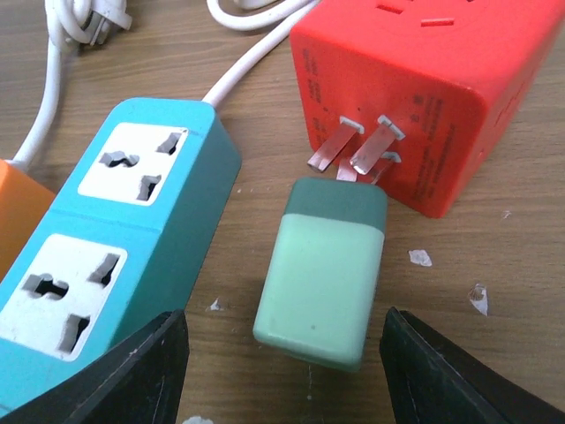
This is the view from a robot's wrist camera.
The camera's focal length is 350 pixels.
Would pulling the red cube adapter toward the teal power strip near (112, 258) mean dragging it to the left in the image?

Yes

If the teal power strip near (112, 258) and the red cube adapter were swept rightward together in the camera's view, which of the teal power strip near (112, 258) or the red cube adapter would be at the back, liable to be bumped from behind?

The teal power strip

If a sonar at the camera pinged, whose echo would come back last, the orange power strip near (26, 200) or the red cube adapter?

The orange power strip

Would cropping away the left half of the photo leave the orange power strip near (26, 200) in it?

No

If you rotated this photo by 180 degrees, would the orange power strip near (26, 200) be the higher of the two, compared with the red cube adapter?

Yes

